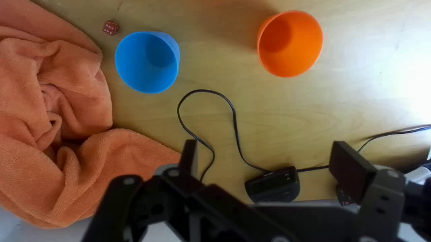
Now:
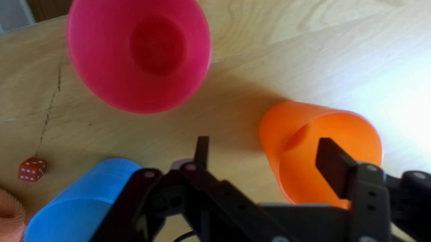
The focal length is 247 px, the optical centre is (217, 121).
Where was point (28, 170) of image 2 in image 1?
[109, 26]
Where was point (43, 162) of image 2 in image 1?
[117, 25]
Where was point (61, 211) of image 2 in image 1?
[130, 48]
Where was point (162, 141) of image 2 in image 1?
[192, 27]
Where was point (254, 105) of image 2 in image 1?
[256, 14]
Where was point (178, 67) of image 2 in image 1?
out of view
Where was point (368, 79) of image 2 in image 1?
[339, 11]
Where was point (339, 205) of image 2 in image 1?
[288, 74]
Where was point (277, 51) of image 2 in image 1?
out of view
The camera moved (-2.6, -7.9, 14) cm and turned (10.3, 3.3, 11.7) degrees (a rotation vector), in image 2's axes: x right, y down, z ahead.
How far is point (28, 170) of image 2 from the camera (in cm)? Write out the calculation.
In image 1: (109, 26)
Lens distortion: small
With the camera's turn undone = (109, 26) rotated by (-10.3, -3.3, -11.7) degrees = (84, 96)
Shift in y = 96 - 170 = -74 px
Pixels from centre = 96 - 121 = -25 px
Depth = (focal length · move down - pixels from centre · move ahead) / shift = (247 · (-7.9) - (-25) · 14) / (-74) = (-1951.3 - (-350)) / (-74) = -1601.3 / (-74) = 21.6 cm
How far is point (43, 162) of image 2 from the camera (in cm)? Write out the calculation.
In image 1: (117, 25)
Lens distortion: small
With the camera's turn undone = (117, 25) rotated by (-10.3, -3.3, -11.7) degrees = (92, 94)
Shift in y = 94 - 162 = -68 px
Pixels from centre = 94 - 121 = -27 px
Depth = (focal length · move down - pixels from centre · move ahead) / shift = (247 · (-7.9) - (-27) · 14) / (-68) = (-1951.3 - (-378)) / (-68) = -1573.3 / (-68) = 23.1 cm
